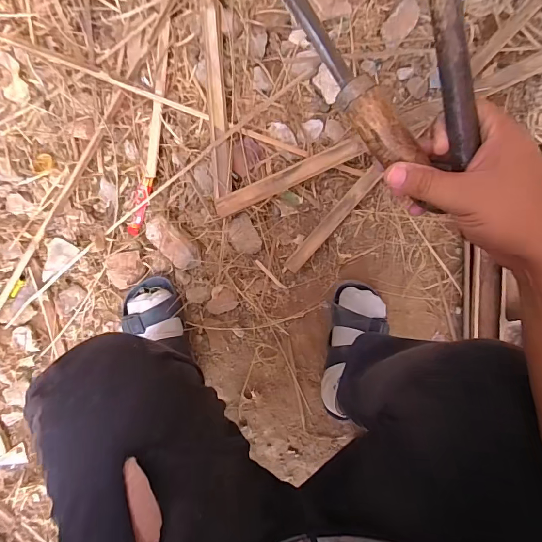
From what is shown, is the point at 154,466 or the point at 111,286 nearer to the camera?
the point at 154,466

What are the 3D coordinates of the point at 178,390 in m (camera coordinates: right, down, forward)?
(-0.084, 0.108, 0.344)

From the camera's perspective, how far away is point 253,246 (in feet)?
2.326

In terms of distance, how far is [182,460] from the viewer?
32.7 centimetres

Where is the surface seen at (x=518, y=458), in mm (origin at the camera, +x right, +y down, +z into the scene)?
(245, 186, 378)

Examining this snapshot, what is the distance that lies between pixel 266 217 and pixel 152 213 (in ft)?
0.686

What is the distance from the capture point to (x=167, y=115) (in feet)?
2.247

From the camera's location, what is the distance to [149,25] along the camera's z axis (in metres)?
0.662

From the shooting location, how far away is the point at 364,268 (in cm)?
74.8

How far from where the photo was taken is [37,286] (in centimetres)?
72.2

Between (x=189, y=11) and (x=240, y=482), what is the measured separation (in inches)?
29.00

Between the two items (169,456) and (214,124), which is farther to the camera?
(214,124)

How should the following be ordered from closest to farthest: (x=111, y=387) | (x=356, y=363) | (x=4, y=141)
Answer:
1. (x=111, y=387)
2. (x=356, y=363)
3. (x=4, y=141)

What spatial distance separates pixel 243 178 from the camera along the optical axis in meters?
0.695

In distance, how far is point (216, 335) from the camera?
0.750m

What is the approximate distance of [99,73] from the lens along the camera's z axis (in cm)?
65.1

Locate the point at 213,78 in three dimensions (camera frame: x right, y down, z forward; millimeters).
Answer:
(-99, -329, 654)

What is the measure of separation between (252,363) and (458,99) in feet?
2.012

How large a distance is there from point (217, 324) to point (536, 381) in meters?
0.547

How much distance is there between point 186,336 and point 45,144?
442 millimetres

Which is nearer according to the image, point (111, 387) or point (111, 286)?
point (111, 387)

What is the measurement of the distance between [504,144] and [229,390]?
2.169ft

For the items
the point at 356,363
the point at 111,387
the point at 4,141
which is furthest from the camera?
the point at 4,141
